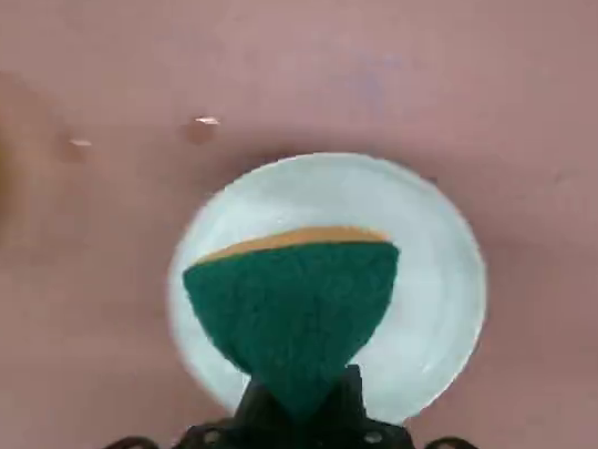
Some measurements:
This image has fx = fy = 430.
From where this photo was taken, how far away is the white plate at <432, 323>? 10.7 inches
